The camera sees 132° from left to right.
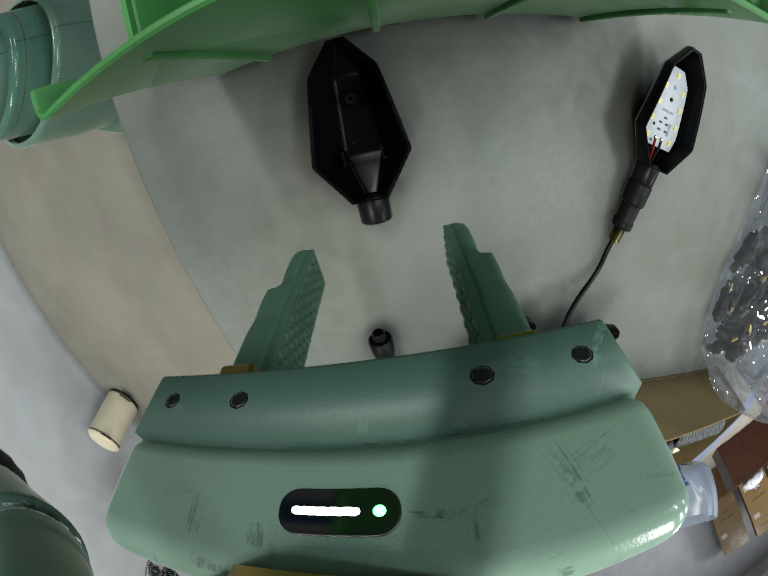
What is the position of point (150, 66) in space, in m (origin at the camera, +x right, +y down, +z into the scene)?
(-0.070, -0.066, 0.067)

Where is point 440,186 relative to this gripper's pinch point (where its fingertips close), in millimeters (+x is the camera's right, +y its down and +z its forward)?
(35, -46, 41)

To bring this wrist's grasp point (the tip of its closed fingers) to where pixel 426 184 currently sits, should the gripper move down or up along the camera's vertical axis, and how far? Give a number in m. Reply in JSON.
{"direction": "up", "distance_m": 0.047}

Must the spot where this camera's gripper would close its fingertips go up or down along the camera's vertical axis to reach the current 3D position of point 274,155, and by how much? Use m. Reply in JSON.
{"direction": "up", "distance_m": 0.064}

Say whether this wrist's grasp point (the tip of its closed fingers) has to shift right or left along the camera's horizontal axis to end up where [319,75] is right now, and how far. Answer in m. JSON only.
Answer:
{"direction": "left", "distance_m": 0.032}

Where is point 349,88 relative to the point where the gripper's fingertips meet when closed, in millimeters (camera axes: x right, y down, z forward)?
(-17, -93, 6)

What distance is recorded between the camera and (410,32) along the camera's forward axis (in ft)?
0.460

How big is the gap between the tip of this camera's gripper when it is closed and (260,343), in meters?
0.073

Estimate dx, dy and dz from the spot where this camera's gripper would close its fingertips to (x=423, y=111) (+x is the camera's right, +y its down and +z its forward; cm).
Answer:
(2.3, -8.3, 1.5)

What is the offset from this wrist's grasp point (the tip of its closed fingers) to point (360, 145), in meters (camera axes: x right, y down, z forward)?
(-0.012, -0.066, 0.025)

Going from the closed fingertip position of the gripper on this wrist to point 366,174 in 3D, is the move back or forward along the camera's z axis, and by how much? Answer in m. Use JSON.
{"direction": "forward", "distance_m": 0.030}

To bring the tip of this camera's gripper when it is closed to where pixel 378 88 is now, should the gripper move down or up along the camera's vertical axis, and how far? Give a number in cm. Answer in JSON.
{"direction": "up", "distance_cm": 8.7}

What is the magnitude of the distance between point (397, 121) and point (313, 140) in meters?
0.043

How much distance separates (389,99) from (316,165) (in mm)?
50

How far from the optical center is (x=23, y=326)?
1.136 metres

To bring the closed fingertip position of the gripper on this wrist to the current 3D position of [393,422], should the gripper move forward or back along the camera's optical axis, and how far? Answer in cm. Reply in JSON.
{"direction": "back", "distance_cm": 9.8}

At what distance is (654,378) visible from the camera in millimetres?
318

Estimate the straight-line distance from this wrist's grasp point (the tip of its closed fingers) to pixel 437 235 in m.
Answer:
0.073

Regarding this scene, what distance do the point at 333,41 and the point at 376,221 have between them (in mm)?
98

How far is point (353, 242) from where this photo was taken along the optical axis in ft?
0.709
